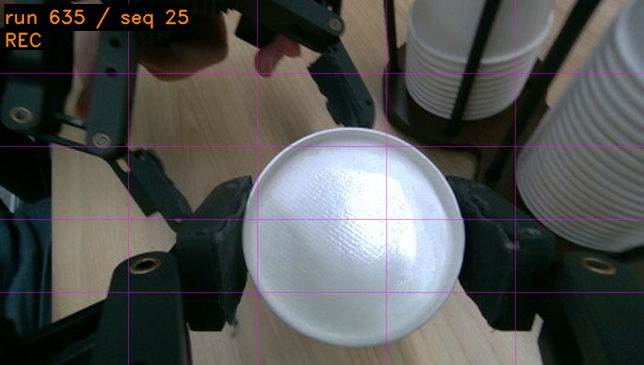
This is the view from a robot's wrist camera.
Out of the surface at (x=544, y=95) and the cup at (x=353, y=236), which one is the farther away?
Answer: The surface at (x=544, y=95) is more distant.
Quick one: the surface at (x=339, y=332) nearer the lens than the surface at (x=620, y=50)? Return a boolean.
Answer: true
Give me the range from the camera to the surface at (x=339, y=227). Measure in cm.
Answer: It's 8.1 cm away.
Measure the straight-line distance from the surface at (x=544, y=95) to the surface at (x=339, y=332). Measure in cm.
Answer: Looks like 12.6 cm.
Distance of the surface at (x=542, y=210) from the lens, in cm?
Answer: Its depth is about 17.0 cm.
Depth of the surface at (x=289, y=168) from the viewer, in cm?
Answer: Approximately 8.5 cm.
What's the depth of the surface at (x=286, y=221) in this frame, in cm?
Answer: The camera is 8.2 cm from the surface at (x=286, y=221).
